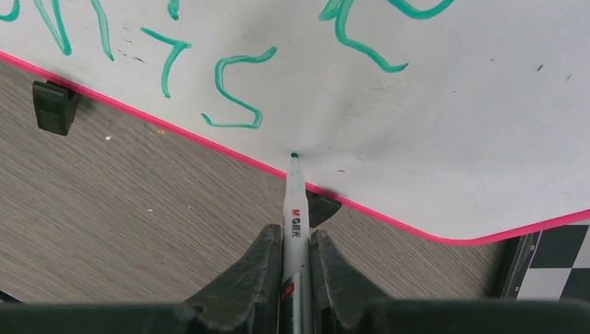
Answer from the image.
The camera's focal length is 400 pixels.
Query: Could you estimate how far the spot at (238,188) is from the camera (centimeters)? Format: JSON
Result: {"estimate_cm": 24.8}
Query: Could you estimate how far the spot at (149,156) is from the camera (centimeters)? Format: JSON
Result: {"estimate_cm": 23.4}
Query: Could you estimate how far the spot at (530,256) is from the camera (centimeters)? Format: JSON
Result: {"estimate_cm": 26.9}
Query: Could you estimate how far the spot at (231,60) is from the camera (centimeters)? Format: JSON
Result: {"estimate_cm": 14.5}
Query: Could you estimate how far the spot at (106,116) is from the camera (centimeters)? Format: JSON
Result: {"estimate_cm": 22.3}
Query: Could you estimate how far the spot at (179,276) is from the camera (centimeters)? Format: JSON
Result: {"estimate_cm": 26.4}
